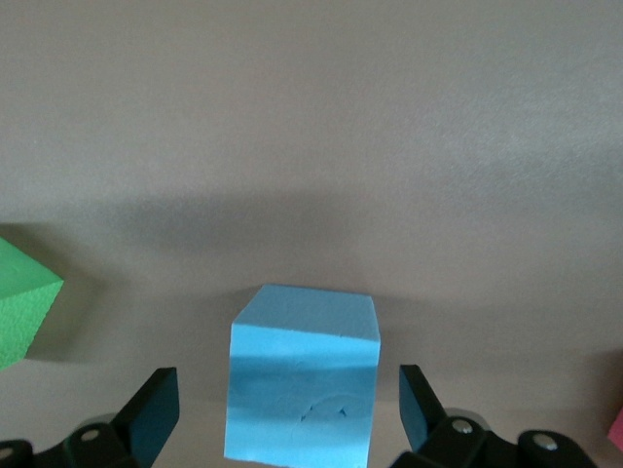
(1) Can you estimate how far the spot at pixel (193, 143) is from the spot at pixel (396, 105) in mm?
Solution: 107 mm.
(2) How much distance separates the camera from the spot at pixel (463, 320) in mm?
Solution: 198 mm.
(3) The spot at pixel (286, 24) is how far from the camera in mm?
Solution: 188 mm.
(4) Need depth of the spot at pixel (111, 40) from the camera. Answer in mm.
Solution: 197 mm.
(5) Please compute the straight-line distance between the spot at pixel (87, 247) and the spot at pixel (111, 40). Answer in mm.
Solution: 113 mm.
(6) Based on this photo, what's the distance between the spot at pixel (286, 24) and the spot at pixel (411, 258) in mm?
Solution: 135 mm.
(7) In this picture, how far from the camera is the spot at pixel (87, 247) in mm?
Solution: 213 mm.
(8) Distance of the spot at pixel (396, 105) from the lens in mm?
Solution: 188 mm.
